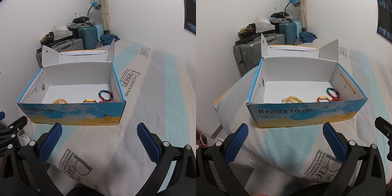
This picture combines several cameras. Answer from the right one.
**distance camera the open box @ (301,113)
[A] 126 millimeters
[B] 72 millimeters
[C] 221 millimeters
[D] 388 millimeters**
C

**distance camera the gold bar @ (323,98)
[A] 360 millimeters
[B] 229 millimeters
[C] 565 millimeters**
A

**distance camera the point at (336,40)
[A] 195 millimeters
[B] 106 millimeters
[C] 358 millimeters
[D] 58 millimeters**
C

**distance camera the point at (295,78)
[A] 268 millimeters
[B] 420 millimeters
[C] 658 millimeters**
B

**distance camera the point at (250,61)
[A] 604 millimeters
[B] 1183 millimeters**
A

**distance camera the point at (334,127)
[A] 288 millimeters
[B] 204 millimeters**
A

